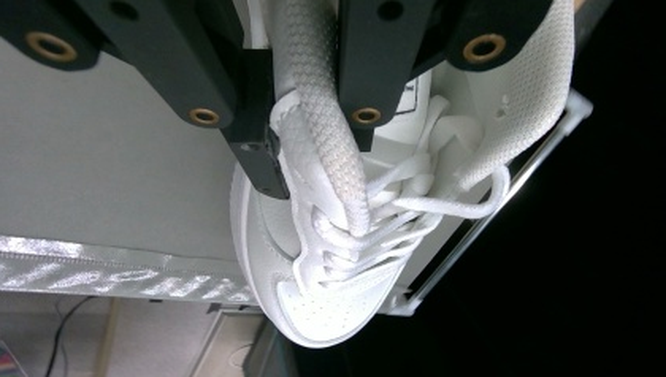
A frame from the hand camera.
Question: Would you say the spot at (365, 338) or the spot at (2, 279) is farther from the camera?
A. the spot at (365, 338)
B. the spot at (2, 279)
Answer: A

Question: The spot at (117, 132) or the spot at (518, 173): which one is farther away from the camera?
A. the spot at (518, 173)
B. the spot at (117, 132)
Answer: A

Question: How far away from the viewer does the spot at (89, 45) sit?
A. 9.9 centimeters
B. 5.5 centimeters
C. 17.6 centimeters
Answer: B

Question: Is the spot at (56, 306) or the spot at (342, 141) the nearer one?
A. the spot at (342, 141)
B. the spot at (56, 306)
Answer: A

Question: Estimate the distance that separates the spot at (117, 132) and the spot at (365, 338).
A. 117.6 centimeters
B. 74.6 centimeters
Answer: A

